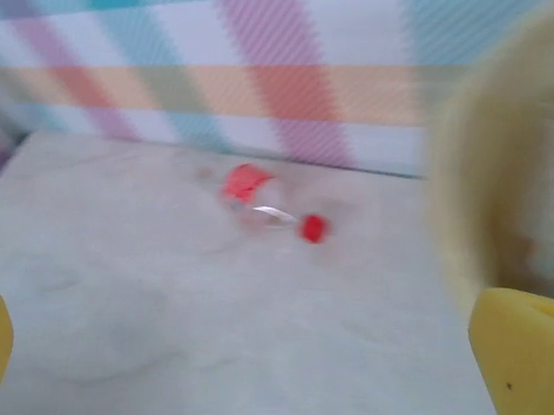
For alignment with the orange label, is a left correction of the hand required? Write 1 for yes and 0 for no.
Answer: 0
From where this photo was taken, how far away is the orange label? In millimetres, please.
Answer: 541mm
